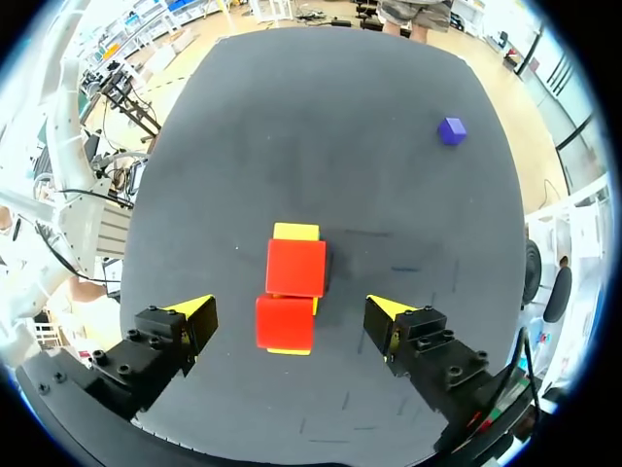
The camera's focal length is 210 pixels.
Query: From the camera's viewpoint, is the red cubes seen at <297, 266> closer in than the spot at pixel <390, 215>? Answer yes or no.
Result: Yes
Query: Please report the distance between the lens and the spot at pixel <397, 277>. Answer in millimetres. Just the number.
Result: 206
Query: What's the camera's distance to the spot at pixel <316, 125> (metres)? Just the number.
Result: 0.254
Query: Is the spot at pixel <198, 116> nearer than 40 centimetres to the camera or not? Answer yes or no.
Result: Yes
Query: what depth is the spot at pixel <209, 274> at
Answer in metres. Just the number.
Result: 0.232
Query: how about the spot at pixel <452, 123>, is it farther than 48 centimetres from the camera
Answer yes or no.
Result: No
